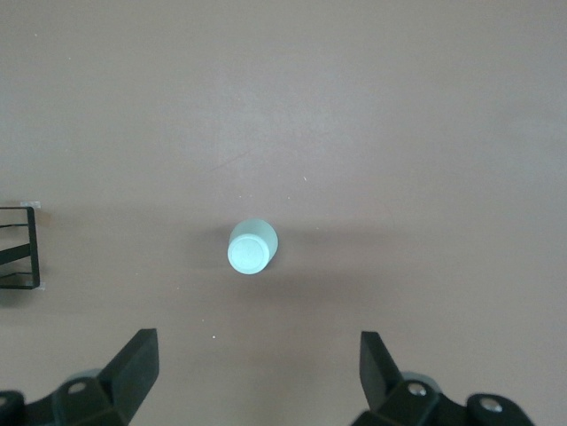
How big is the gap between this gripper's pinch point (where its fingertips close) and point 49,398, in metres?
0.09

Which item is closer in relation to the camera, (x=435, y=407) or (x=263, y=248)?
(x=435, y=407)

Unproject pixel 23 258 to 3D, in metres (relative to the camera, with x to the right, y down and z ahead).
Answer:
(-0.416, 0.070, 0.538)

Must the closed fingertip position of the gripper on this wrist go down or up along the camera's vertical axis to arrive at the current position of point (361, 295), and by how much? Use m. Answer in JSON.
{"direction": "down", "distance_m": 0.071}

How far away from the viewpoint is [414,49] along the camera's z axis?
507mm

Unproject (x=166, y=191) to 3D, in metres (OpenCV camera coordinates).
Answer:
(-0.185, -0.036, 0.534)

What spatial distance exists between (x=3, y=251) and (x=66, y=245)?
80 millimetres

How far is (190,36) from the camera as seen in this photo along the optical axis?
50.4cm

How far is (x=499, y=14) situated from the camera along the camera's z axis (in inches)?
19.71

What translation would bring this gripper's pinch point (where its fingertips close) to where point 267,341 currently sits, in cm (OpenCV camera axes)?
(-1.9, 15.0, 40.4)

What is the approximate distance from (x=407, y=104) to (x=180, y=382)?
1.913ft

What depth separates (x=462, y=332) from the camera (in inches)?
22.29

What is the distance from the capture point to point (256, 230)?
48.5 centimetres

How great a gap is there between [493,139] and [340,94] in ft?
0.81

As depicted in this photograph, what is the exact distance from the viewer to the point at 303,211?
53.9cm

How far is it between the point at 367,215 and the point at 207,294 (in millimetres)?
286

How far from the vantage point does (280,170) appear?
53.0 centimetres

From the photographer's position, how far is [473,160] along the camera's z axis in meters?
0.53

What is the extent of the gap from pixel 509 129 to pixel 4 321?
0.87 m

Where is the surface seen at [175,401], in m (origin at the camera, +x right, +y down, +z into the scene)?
(-0.188, 0.320, 0.581)

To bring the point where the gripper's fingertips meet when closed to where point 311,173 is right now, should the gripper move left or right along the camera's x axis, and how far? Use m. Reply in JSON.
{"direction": "right", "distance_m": 0.050}

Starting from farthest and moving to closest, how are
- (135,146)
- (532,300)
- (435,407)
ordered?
(532,300), (135,146), (435,407)

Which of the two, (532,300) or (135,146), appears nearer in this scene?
(135,146)

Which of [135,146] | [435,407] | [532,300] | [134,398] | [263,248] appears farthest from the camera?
[532,300]

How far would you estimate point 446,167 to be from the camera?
530 mm

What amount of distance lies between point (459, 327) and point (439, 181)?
0.25 metres

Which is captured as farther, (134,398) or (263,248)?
(263,248)
